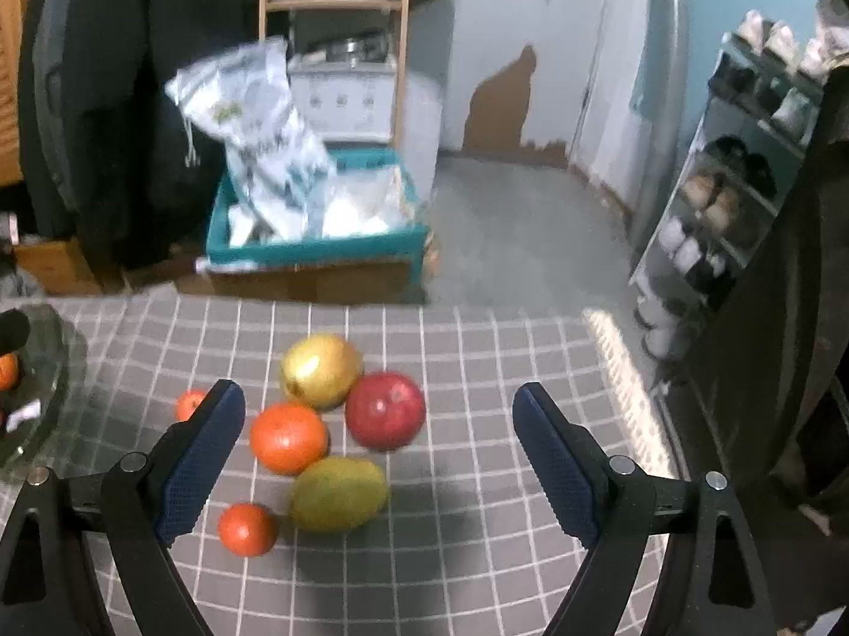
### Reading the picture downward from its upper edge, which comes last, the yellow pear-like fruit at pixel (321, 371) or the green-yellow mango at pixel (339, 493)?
the green-yellow mango

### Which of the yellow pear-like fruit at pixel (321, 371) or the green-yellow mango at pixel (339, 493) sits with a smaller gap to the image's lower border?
the green-yellow mango

